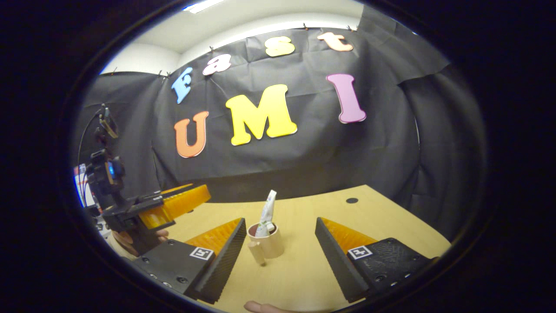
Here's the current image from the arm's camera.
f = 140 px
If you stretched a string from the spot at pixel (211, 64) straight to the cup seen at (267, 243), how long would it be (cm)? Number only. 126.0
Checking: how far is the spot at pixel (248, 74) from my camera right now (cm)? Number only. 68.0
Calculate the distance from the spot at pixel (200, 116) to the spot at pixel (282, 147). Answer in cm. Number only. 58.9
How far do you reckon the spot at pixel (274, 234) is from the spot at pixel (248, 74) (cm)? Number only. 89.7
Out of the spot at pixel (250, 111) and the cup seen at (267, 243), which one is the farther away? spot at pixel (250, 111)
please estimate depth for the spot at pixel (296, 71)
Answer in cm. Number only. 63.9
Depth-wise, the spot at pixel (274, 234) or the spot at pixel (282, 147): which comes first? spot at pixel (274, 234)
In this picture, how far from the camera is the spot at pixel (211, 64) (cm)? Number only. 72.7
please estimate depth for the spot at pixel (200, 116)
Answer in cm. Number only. 75.9
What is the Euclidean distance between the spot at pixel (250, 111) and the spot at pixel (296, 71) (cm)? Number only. 37.6
